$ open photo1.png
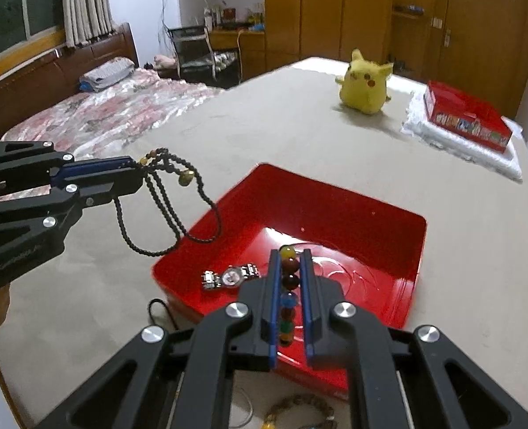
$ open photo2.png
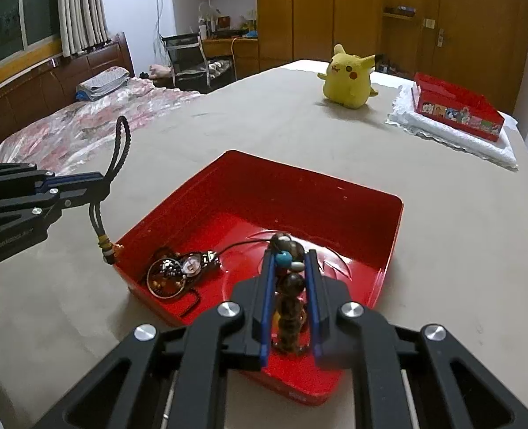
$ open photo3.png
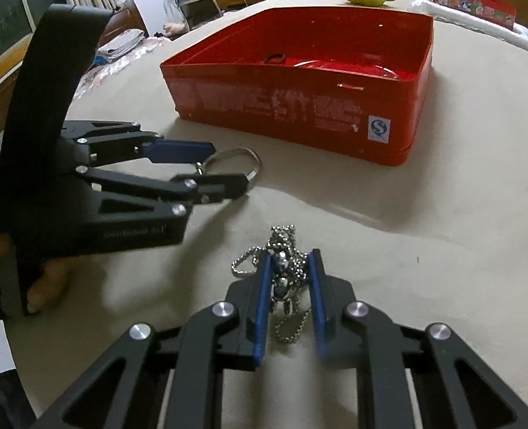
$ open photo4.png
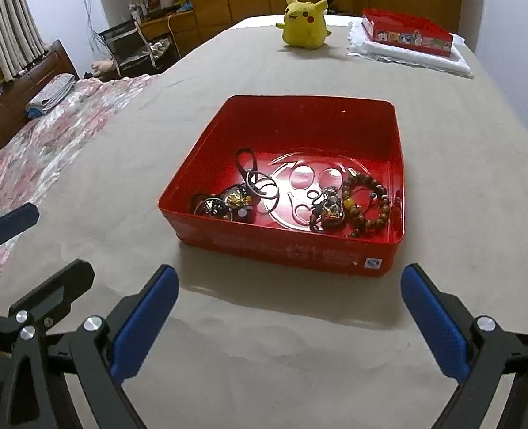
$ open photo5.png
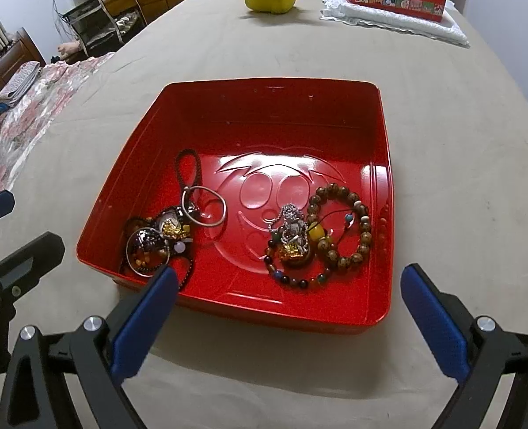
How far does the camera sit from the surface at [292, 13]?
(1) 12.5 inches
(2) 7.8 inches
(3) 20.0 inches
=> 3
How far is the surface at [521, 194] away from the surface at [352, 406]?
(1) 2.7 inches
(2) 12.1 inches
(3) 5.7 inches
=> 2
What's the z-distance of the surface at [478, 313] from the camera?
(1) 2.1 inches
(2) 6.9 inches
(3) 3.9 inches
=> 2
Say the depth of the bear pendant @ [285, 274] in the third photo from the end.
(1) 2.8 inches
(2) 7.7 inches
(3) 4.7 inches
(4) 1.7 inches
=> 3
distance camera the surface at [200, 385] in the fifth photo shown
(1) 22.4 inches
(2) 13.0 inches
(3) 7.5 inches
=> 3
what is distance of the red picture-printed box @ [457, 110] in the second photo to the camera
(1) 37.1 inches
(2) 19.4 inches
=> 2
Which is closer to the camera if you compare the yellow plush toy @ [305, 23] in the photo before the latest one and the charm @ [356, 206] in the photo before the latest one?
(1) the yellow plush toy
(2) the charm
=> 2
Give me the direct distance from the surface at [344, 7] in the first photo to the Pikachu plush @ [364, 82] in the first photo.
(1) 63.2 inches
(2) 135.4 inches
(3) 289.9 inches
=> 1
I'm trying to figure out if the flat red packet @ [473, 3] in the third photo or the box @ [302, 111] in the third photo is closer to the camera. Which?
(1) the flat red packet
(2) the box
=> 2
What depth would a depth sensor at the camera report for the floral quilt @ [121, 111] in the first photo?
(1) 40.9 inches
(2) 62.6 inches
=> 2
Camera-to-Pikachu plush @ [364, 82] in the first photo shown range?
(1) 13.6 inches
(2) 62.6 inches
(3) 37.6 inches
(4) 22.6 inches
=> 4
